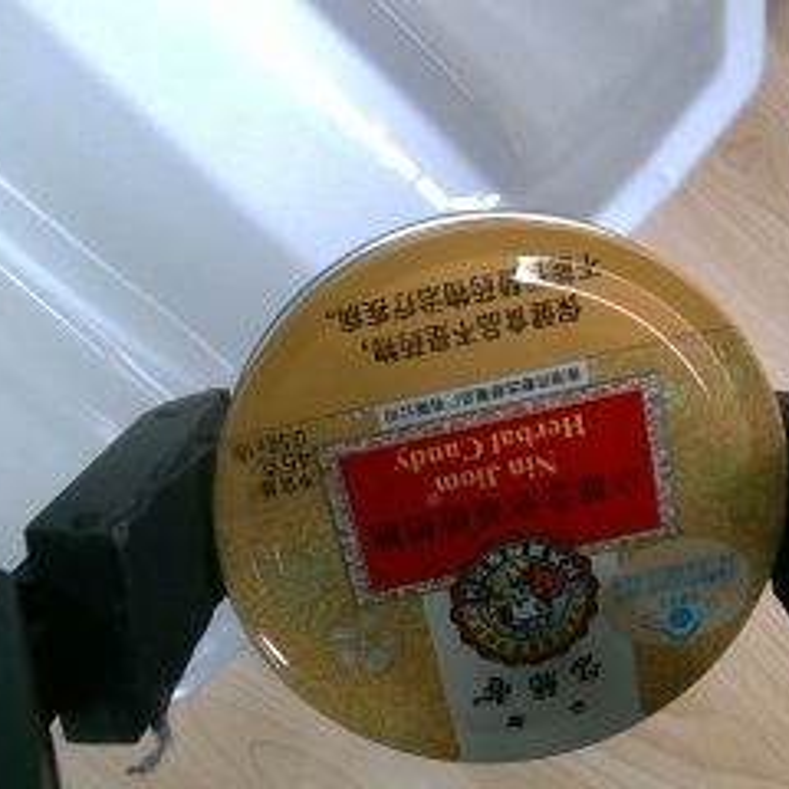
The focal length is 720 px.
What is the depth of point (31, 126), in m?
0.230
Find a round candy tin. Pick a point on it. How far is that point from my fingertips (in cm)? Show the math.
Where the fingertips would meet: at (489, 435), depth ≈ 11.2 cm
Round candy tin: at (504, 468), depth ≈ 8.1 cm
Ahead = object depth - fingertip depth = 8.1 - 11.2 = -3.1 cm
Right of the fingertips ≈ -0.1 cm
Down from the fingertips ≈ 0.2 cm
Total distance = √(ahead² + right² + down²) = √((-3.1)² + (-0.1)² + 0.2²) = 3.1 cm
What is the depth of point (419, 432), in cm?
8.0
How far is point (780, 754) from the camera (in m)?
0.281
